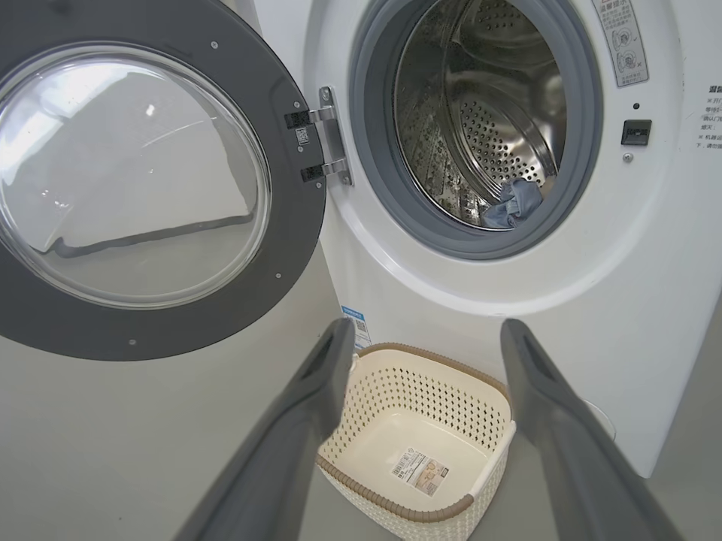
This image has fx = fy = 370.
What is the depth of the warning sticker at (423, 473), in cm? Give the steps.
Physical span ≈ 6.9 cm
Edges: (399, 459), (441, 483)
Span in pixels = √((441 − 399)² + (483 − 459)²) = 48 px
Depth = focal length × physical span / span in pixels = 370 × 6.9 / 48 = 53.2 cm
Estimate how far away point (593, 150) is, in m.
0.34
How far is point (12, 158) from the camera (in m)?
0.33
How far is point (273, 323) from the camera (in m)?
0.92
